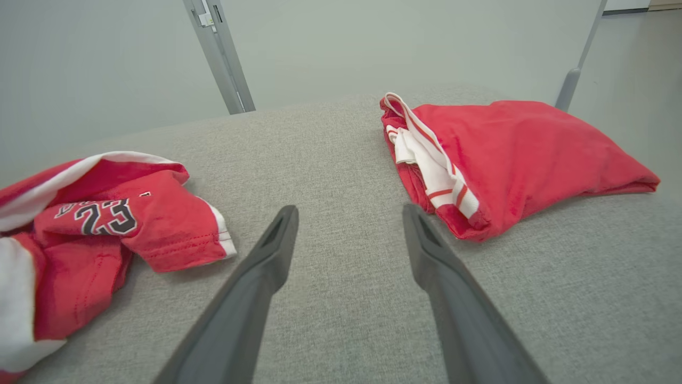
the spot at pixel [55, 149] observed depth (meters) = 0.719
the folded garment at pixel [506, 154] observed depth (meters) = 0.209
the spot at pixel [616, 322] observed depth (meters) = 0.139
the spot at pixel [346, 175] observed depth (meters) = 0.248
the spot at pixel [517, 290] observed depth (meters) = 0.157
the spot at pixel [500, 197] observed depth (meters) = 0.180
